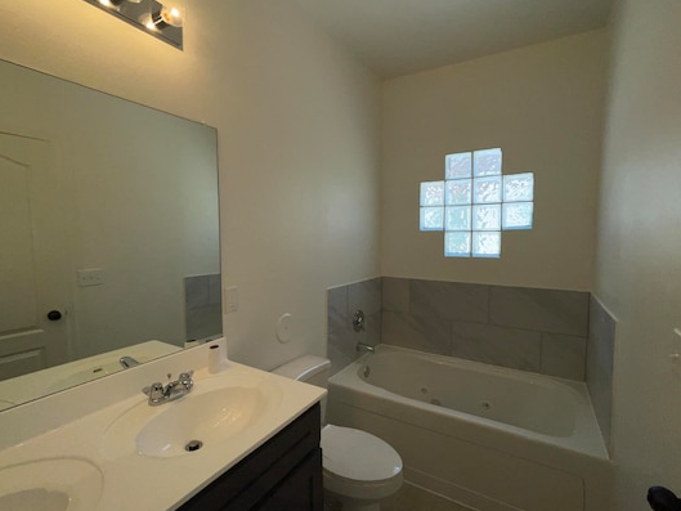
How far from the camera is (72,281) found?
3.23 ft

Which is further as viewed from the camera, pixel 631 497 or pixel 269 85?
pixel 269 85

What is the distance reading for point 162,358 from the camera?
122 centimetres

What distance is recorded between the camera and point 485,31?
206cm

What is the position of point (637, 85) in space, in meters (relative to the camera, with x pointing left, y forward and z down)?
(-1.18, 1.29, -0.68)

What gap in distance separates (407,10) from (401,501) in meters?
2.82

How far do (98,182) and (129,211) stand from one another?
13 centimetres

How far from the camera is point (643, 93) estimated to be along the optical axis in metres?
1.22

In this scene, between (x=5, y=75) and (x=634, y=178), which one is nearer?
(x=5, y=75)

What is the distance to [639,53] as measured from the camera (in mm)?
1277

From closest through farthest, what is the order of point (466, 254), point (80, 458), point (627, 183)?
point (80, 458) → point (627, 183) → point (466, 254)

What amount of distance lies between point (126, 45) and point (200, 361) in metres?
1.22

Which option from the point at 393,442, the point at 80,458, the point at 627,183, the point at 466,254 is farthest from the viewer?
the point at 466,254

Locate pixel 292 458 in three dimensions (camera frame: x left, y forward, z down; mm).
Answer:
(158, 1044, 661)

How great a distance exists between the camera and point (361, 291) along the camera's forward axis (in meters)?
2.56

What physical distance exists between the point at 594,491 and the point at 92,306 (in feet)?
7.41

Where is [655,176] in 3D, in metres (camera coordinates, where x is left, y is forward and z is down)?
(-1.02, 1.07, -0.26)

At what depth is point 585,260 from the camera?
2.19m

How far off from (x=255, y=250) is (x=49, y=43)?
3.36 feet

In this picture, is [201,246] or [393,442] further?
[393,442]

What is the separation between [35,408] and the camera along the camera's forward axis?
0.88 m

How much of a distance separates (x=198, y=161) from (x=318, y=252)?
37.5 inches

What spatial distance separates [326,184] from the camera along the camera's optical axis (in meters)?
2.13
